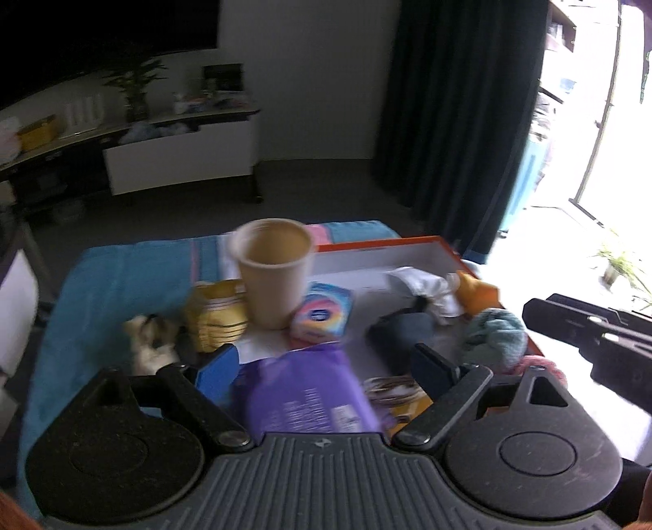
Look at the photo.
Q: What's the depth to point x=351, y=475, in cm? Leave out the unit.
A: 4.7
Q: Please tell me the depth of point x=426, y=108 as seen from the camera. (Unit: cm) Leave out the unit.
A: 105.7
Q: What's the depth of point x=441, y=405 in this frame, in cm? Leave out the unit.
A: 7.0
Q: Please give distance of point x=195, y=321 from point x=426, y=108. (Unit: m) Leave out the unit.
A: 1.204
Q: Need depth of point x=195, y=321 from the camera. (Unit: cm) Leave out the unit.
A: 27.6
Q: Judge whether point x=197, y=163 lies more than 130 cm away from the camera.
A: No.
